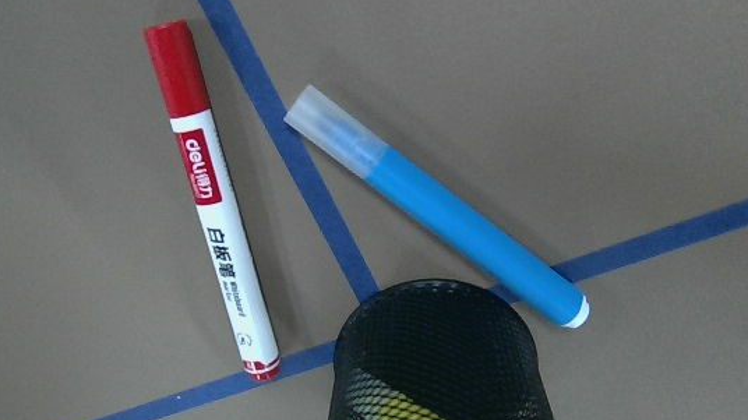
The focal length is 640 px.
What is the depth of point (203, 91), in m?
0.226
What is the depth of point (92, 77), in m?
0.237
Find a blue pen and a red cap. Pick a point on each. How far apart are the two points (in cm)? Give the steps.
Blue pen: pixel (444, 221), depth ~ 22.9 cm
Red cap: pixel (179, 70), depth ~ 21.9 cm
Offset in the image plane ~ 10.5 cm
Depth offset = 22.9 - 21.9 = 1.0 cm
Distance = sqrt(offset in the image plane**2 + depth offset**2) = sqrt(10.5**2 + 1.0**2) = 10.5 cm
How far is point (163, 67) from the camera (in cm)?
21.9
